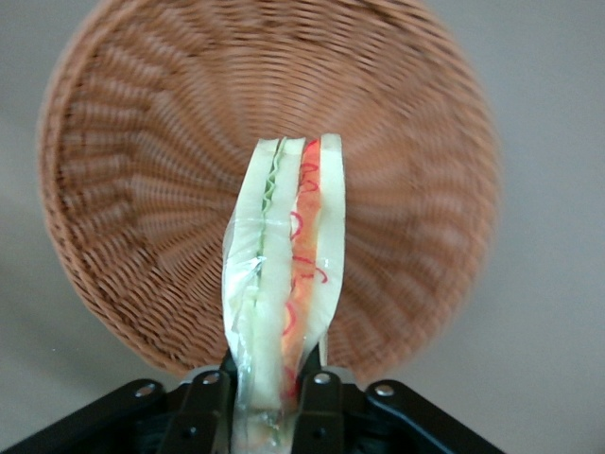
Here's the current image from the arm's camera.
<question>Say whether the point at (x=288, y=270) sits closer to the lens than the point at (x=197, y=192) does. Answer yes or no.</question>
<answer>Yes.</answer>
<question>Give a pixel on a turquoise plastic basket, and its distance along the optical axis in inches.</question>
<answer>There isn't a turquoise plastic basket in this view.</answer>
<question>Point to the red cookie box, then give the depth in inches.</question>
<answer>I don't see the red cookie box anywhere in the frame.</answer>
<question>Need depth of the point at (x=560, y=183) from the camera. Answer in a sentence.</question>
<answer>The distance between the lens and the point at (x=560, y=183) is 10.6 inches.</answer>
